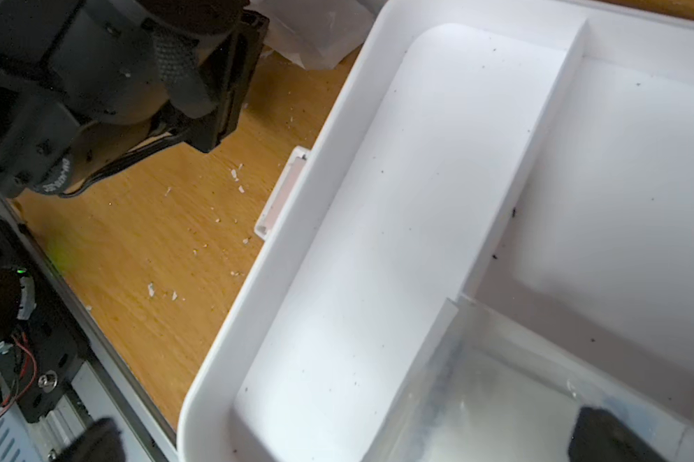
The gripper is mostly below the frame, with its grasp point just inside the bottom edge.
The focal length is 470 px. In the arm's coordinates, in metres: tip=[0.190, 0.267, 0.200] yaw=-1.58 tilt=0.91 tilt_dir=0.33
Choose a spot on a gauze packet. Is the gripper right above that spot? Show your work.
Gauze packet: at (460, 446)
Where the gripper would land: (430, 412)
Gap right in the image ≈ 0.008 m
Gap up in the image ≈ -0.010 m
Image right, in the arm's axes = (cos(yaw), sin(yaw)) = (cos(-1.58), sin(-1.58)) = (-0.009, -1.000)
Image up, in the arm's axes = (-sin(yaw), cos(yaw)) = (1.000, -0.009)
Move = gap right · image right + gap up · image up = 0.008 · (-0.009, -1.000) + (-0.010) · (1.000, -0.009) = (-0.010, -0.008) m
Goal = tip + move = (0.190, 0.267) + (-0.010, -0.008) = (0.180, 0.259) m
Length of the move = √((-0.010)² + (-0.008)²) = 0.013 m
Lined up (within 0.02 m)? 0.013 < 0.02, so yes
